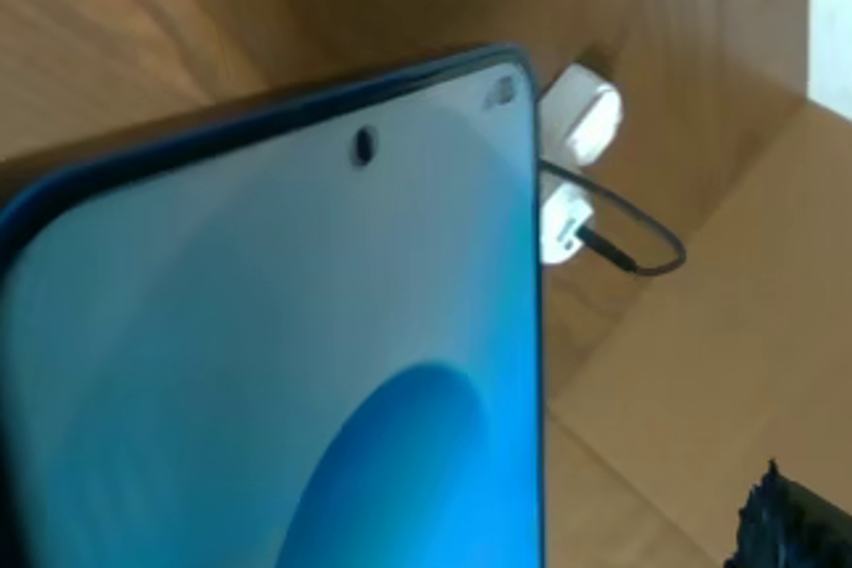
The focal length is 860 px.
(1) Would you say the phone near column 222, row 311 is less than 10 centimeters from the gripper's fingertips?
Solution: Yes
